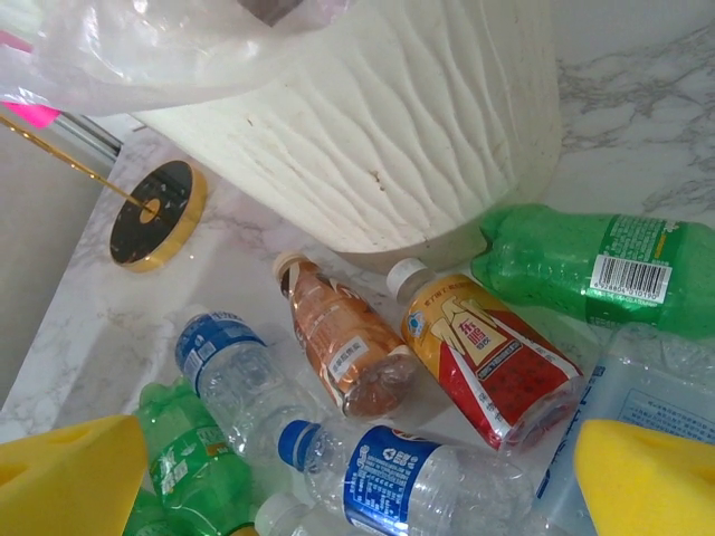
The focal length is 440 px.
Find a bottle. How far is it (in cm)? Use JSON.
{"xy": [361, 360], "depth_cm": 25.4}
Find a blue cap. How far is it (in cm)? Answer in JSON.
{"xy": [296, 436], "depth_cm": 28.7}
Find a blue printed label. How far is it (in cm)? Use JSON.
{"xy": [388, 458], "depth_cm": 23.0}
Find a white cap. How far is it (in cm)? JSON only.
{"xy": [282, 505], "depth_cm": 26.9}
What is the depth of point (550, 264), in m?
0.233
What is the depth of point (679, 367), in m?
0.184
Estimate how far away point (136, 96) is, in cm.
14.6
